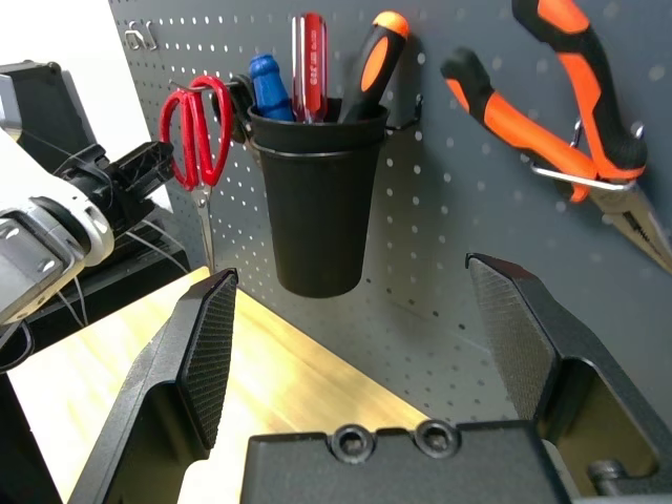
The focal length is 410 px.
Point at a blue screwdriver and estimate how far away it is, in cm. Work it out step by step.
Pixel: (268, 89)
Edges: (256, 93), (283, 85)
Size in pixels = √((283 - 256)² + (93 - 85)²) = 28 px
True size ≈ 1.6 cm
Distance from the camera = focal length × true size / size in pixels = 410 × 1.6 / 28 = 23.4 cm
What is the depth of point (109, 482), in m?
0.062
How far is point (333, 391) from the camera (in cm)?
42.9
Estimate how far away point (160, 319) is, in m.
0.524
